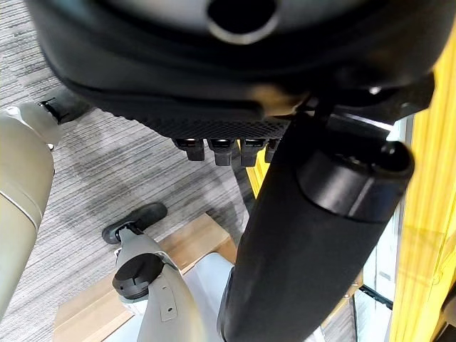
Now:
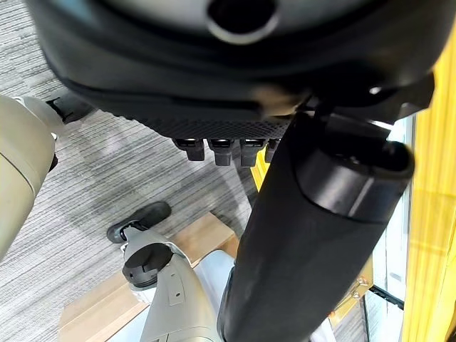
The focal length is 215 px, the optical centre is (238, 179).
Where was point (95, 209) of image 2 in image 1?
[90, 210]
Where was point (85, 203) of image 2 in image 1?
[80, 204]
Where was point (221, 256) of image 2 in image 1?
[217, 258]
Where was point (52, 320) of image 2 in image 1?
[46, 319]
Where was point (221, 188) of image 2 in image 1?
[217, 189]
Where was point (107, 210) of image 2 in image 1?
[103, 211]
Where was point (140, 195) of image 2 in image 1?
[136, 196]
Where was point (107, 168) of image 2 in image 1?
[103, 169]
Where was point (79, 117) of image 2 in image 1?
[75, 117]
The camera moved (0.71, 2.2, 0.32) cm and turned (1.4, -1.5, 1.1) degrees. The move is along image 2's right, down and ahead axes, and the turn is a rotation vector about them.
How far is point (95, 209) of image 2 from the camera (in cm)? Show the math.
In image 1: (90, 210)
Lens distortion: small
Corrected for the turn = (90, 210) rotated by (-1.4, 1.5, -1.1) degrees = (98, 218)
Disparity in y = 218 - 209 = 9 px, too small to triangulate
Depth by eye ≈ 56.7 cm
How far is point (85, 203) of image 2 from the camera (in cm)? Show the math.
In image 1: (80, 204)
Lens distortion: small
Corrected for the turn = (80, 204) rotated by (-1.4, 1.5, -1.1) degrees = (89, 212)
Disparity in y = 212 - 203 = 9 px, too small to triangulate
Depth by eye ≈ 55.6 cm
